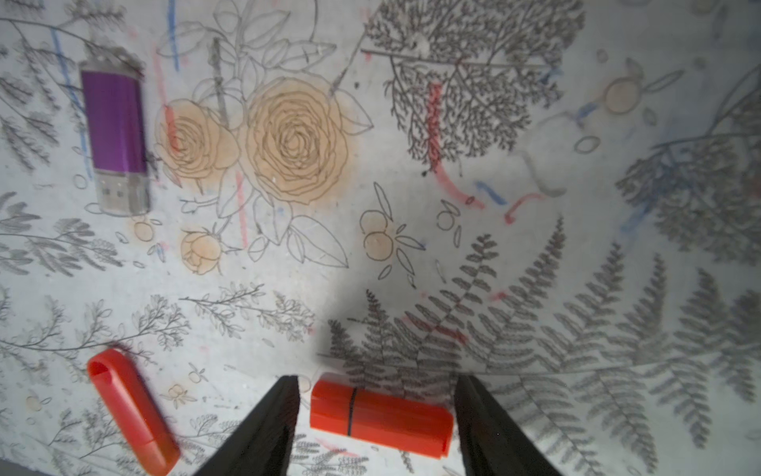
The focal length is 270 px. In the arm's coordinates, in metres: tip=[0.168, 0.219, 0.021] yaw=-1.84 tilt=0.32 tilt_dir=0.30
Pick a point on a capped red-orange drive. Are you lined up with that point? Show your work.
Capped red-orange drive: at (381, 416)
Spot straight below the gripper: (383, 369)
Offset right in the image ≈ 0.000 m
Offset up in the image ≈ -0.016 m
Image right, in the arm's axes = (cos(yaw), sin(yaw)) = (cos(-1.84), sin(-1.84)) = (-0.266, -0.964)
Image up, in the arm's axes = (-sin(yaw), cos(yaw)) = (0.964, -0.266)
Move = offset right × image right + offset up × image up = 0.000 × (-0.266, -0.964) + (-0.016) × (0.964, -0.266) = (-0.015, 0.004) m
Goal = tip + move = (0.168, 0.219) + (-0.015, 0.004) = (0.153, 0.223) m
Length of the move = √((-0.015)² + 0.004²) = 0.016 m
Lined up (within 0.02 m)? 0.016 < 0.02, so yes
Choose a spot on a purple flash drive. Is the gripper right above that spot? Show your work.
Purple flash drive: at (116, 131)
Spot straight below the gripper: (383, 369)
Offset right in the image ≈ -0.095 m
Offset up in the image ≈ 0.084 m
Image right, in the arm's axes = (cos(yaw), sin(yaw)) = (cos(-1.84), sin(-1.84)) = (-0.266, -0.964)
Image up, in the arm's axes = (-sin(yaw), cos(yaw)) = (0.964, -0.266)
Move = offset right × image right + offset up × image up = -0.095 × (-0.266, -0.964) + 0.084 × (0.964, -0.266) = (0.106, 0.069) m
Goal = tip + move = (0.168, 0.219) + (0.106, 0.069) = (0.274, 0.288) m
Length of the move = √(0.106² + 0.069²) = 0.126 m
Lined up (within 0.02 m)? 0.126 ≥ 0.02, so no
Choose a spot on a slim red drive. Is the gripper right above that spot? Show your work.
Slim red drive: at (131, 413)
Spot straight below the gripper: (383, 369)
Offset right in the image ≈ -0.116 m
Offset up in the image ≈ -0.030 m
Image right, in the arm's axes = (cos(yaw), sin(yaw)) = (cos(-1.84), sin(-1.84)) = (-0.266, -0.964)
Image up, in the arm's axes = (-sin(yaw), cos(yaw)) = (0.964, -0.266)
Move = offset right × image right + offset up × image up = -0.116 × (-0.266, -0.964) + (-0.030) × (0.964, -0.266) = (0.002, 0.120) m
Goal = tip + move = (0.168, 0.219) + (0.002, 0.120) = (0.170, 0.339) m
Length of the move = √(0.002² + 0.120²) = 0.120 m
Lined up (within 0.02 m)? 0.120 ≥ 0.02, so no
